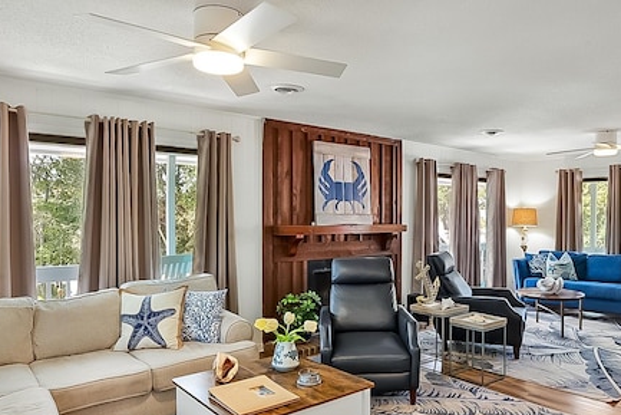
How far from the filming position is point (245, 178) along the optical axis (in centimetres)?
483

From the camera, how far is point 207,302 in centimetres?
368

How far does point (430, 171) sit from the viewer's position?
6.24 meters

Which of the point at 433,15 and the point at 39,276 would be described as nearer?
the point at 433,15

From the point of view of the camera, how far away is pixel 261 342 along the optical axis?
4.54 m

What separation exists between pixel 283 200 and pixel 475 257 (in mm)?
3319

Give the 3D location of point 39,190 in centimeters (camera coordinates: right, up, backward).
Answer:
(-213, 12, -400)

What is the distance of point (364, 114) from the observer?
4662mm

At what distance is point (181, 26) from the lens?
2642mm

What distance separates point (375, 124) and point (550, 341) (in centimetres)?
310

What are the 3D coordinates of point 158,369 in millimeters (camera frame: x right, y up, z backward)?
(-979, -1060, -3123)

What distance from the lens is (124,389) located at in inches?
117

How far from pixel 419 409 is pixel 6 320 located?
9.28ft

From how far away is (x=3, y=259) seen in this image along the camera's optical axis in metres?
3.56

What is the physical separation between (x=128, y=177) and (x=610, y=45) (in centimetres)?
358

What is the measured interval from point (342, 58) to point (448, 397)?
259cm

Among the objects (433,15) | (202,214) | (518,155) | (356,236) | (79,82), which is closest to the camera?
(433,15)

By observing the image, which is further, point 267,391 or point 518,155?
point 518,155

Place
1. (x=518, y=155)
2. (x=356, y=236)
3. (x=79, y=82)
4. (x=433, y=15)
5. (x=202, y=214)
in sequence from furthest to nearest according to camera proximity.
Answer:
(x=518, y=155) > (x=356, y=236) > (x=202, y=214) > (x=79, y=82) > (x=433, y=15)

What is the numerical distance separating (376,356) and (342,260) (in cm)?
110

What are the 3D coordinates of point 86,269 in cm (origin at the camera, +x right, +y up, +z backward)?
(-175, -50, -390)

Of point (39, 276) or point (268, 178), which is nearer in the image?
point (39, 276)

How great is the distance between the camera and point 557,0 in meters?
2.14
